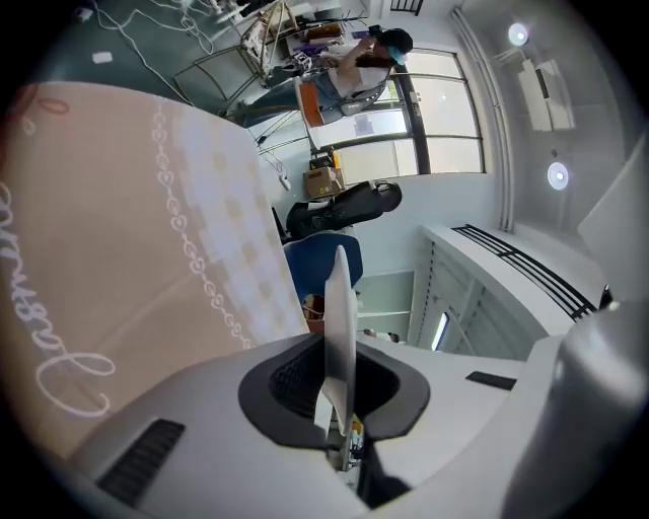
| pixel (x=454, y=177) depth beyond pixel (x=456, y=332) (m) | 0.44 |
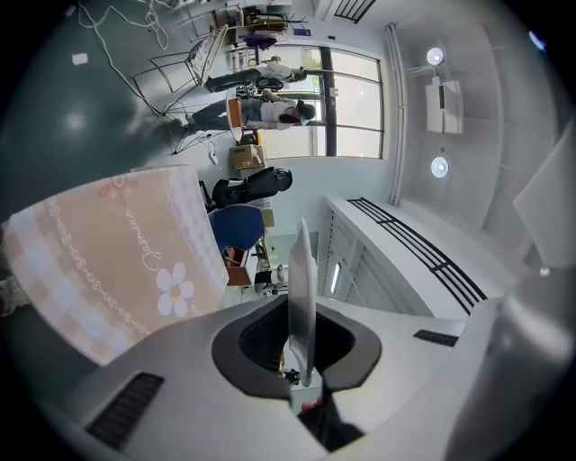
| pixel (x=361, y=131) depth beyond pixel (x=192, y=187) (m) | 2.70 |
